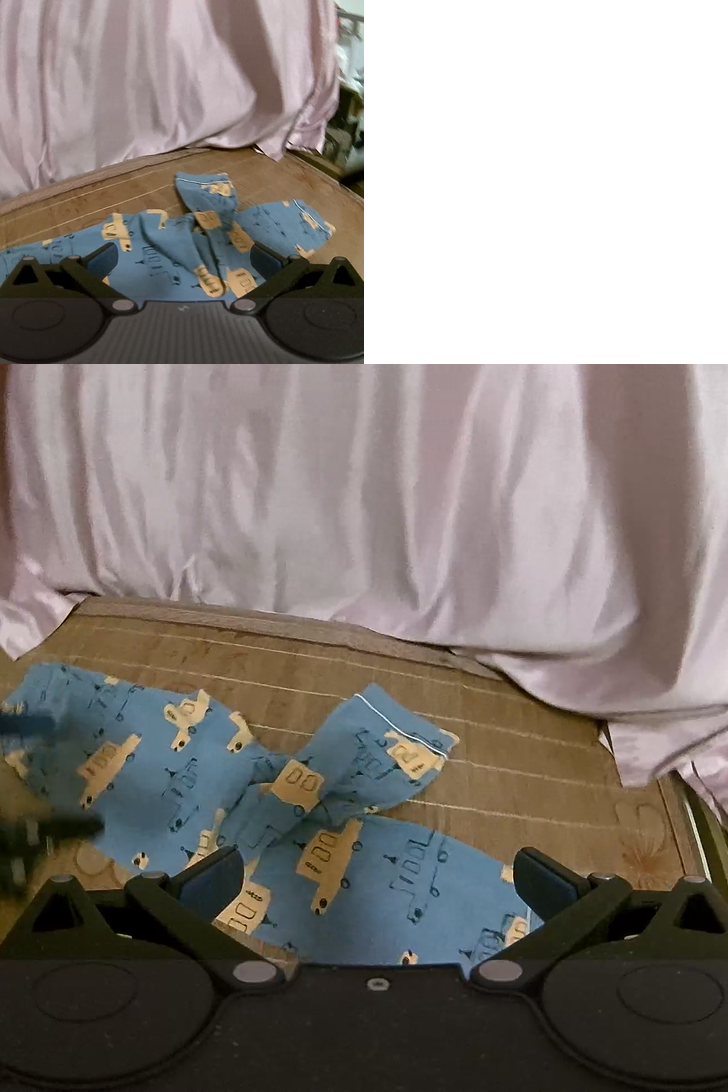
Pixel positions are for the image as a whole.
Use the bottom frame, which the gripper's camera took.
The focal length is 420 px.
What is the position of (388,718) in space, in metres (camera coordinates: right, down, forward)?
(0.028, -0.011, 0.487)

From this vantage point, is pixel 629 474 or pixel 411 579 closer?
pixel 629 474

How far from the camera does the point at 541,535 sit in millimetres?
411

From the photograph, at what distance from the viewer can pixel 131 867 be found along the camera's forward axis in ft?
1.071

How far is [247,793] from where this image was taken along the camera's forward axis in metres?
0.389

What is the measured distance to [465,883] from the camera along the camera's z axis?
369 millimetres

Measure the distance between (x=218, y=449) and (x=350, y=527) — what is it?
204 millimetres

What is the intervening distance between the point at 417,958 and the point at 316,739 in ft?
0.813

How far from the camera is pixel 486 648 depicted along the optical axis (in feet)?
1.797

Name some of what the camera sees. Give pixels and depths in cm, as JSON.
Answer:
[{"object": "mat", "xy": [514, 756], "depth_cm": 48.3}]

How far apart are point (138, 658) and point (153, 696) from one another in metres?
0.093

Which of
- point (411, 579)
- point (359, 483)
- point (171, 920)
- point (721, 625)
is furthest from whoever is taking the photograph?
point (411, 579)

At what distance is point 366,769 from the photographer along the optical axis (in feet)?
1.430

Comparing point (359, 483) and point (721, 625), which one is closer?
point (721, 625)

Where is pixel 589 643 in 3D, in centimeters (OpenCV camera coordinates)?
(27.4, -10.7, 45.2)

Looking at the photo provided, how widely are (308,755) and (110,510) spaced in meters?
0.488

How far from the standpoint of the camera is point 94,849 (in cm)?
32.8

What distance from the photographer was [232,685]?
0.485 meters
